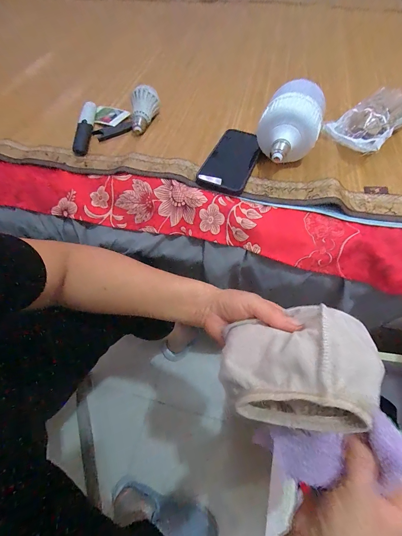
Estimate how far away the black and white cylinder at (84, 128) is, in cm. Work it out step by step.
Endpoints: (91, 101), (78, 156)
Physical size ≈ 10.9 cm
Apparent size = √((91 - 78)² + (156 - 101)²) = 57 px
Focal length ≈ 250 px
Depth = focal length × physical size / apparent size = 250 × 10.9 / 57 = 47.8 cm
